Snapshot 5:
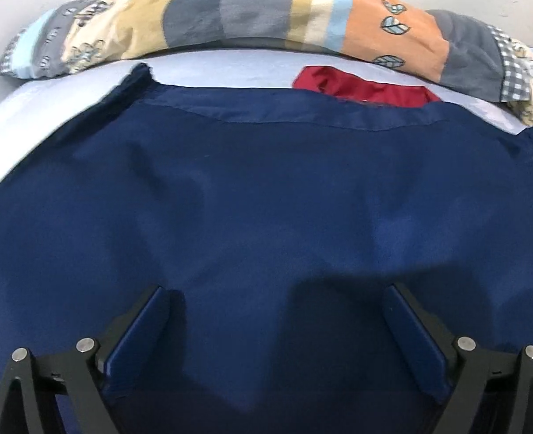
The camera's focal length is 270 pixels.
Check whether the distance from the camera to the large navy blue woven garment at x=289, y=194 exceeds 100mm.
yes
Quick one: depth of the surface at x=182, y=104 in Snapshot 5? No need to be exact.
211mm
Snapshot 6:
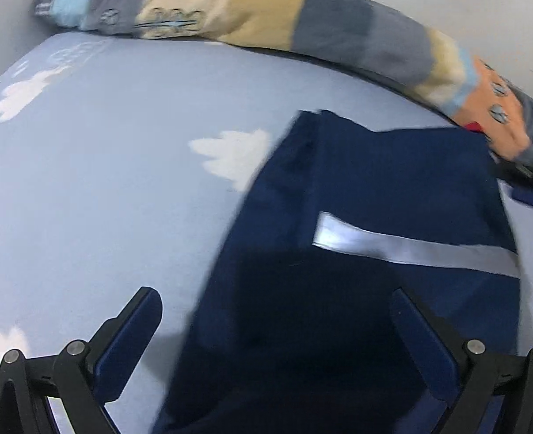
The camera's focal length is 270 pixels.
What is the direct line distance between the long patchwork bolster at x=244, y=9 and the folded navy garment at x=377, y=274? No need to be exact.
393mm
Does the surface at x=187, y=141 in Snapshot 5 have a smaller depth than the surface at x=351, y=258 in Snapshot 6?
no
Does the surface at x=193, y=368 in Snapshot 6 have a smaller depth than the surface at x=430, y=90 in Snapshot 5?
yes
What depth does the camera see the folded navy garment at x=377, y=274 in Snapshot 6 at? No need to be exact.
141mm
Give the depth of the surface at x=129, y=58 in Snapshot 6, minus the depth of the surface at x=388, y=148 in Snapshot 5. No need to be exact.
154mm
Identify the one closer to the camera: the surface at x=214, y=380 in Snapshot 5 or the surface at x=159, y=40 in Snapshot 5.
the surface at x=214, y=380 in Snapshot 5
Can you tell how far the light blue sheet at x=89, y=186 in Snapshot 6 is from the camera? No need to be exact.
189mm
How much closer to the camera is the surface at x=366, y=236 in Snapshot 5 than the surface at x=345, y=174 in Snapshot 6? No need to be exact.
49mm
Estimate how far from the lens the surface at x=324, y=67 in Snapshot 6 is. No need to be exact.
379mm
